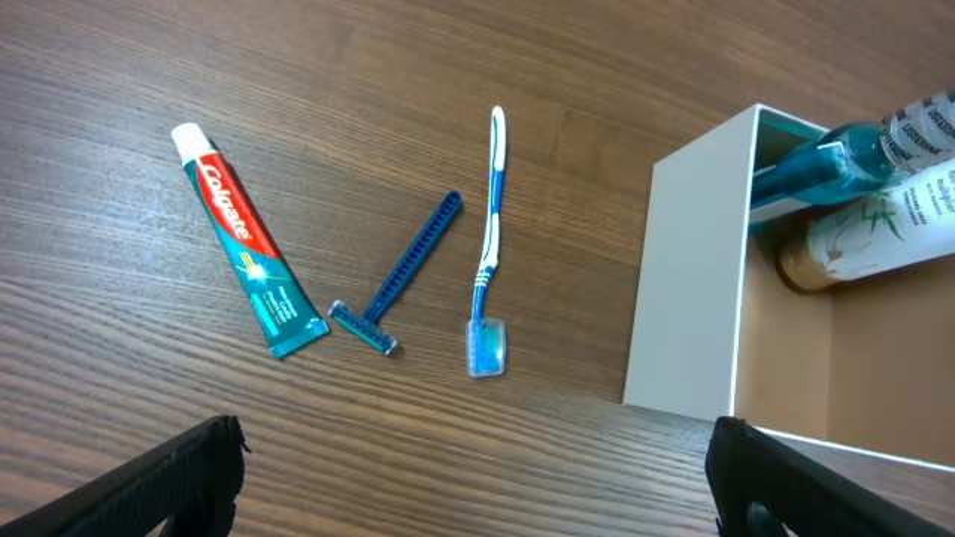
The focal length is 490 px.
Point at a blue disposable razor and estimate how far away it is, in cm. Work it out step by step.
Pixel: (399, 276)
Edges: (357, 336), (454, 191)
Size in the image = √((454 − 357)² + (336 − 191)²) = 174 px
True size ≈ 11.2 cm
Depth = focal length × true size / size in the image = 490 × 11.2 / 174 = 31.5 cm
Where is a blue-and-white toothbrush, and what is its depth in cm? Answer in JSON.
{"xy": [488, 245], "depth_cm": 32.3}
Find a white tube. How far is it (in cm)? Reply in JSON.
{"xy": [903, 217], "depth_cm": 29.7}
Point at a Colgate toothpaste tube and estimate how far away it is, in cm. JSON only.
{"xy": [248, 237], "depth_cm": 27.9}
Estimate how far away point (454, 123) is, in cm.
34.0
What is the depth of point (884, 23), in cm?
47.7
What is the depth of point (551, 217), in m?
0.35
